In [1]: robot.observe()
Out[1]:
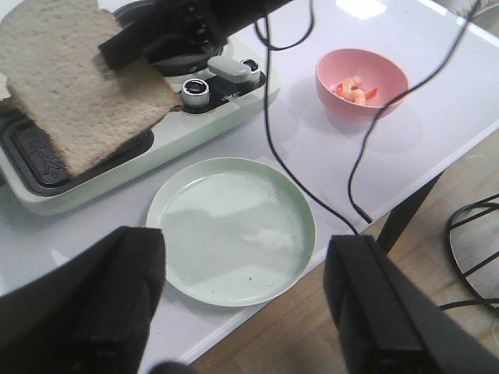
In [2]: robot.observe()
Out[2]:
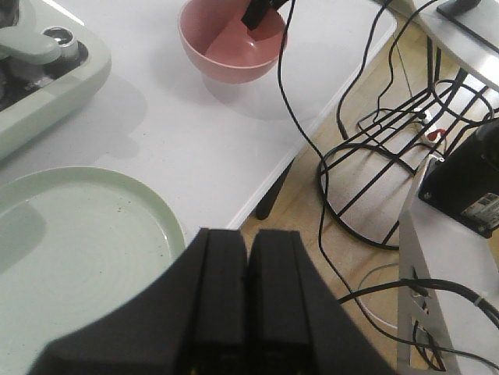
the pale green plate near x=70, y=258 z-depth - 32 cm.
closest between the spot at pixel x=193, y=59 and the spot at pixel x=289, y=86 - The spot at pixel x=193, y=59.
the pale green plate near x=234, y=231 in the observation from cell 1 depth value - 43 cm.
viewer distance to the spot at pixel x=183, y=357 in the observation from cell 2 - 7 cm.
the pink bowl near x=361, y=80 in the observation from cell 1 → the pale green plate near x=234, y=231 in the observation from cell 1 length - 33 cm.
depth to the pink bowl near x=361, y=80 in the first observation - 60 cm.
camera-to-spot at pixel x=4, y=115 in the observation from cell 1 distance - 43 cm.
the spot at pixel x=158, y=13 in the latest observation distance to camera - 56 cm.
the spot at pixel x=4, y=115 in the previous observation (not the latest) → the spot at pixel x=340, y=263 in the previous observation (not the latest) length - 45 cm.
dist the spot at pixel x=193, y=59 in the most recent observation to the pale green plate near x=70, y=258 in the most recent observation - 25 cm.
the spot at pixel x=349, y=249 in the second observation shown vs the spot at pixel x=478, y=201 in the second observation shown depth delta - 91 cm.
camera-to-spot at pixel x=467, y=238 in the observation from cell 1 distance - 141 cm.
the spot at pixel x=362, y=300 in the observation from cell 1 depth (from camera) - 8 cm.
